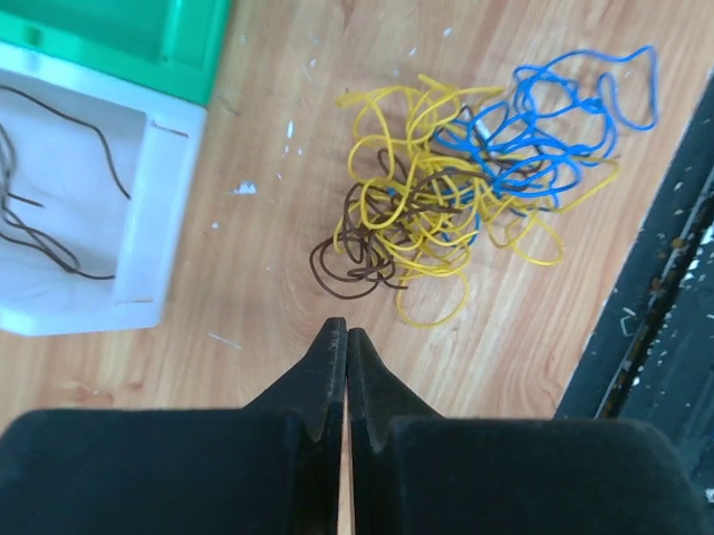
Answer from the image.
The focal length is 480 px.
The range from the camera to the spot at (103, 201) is 0.28 meters.
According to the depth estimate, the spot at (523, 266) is 0.29 meters from the camera.
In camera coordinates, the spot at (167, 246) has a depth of 0.25 meters.
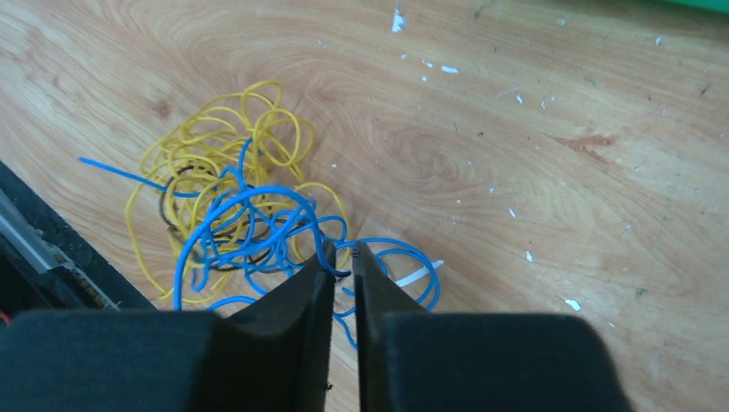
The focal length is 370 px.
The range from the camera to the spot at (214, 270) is 0.23 meters.
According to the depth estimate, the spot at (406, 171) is 0.19 meters from the camera.
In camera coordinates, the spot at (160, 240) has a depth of 0.25 meters.
